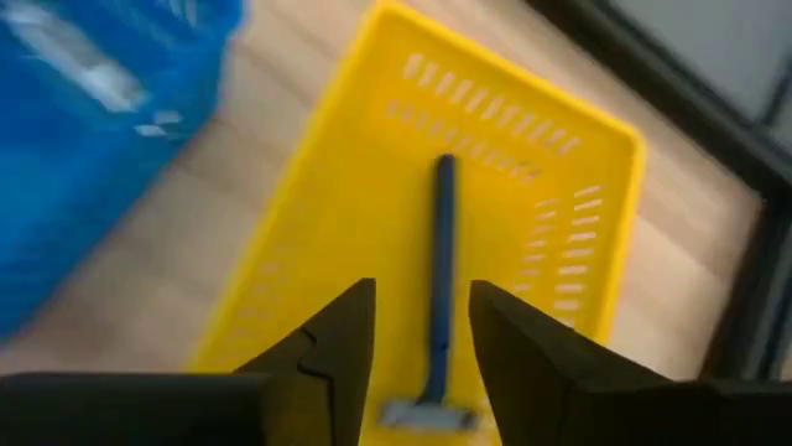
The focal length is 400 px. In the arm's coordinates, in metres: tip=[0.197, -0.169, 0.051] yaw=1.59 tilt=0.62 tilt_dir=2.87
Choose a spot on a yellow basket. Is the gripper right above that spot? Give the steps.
Yellow basket: at (323, 223)
Where the gripper would land: (390, 302)
Gap right in the image ≈ -0.028 m
Gap up in the image ≈ 0.031 m
Image right, in the arm's axes = (cos(yaw), sin(yaw)) = (cos(1.59), sin(1.59)) = (-0.019, 1.000)
Image up, in the arm's axes = (-sin(yaw), cos(yaw)) = (-1.000, -0.019)
Move = gap right × image right + gap up × image up = -0.028 × (-0.019, 1.000) + 0.031 × (-1.000, -0.019) = (-0.030, -0.029) m
New position = tip + move = (0.197, -0.169) + (-0.030, -0.029) = (0.167, -0.198) m
Distance to move = √((-0.030)² + (-0.029)²) = 0.042 m
Lined up (within 0.02 m)? 0.042 ≥ 0.02, so no
